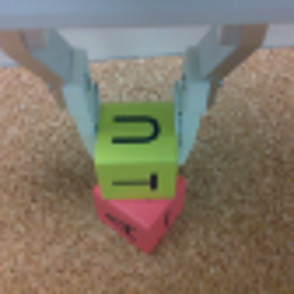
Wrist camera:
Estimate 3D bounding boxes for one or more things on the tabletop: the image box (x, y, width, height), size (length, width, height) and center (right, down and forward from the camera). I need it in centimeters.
red letter block: [94, 175, 92, 77], [3.5, 3.5, 3.7], [-0.3, 3.0, 19.4] cm

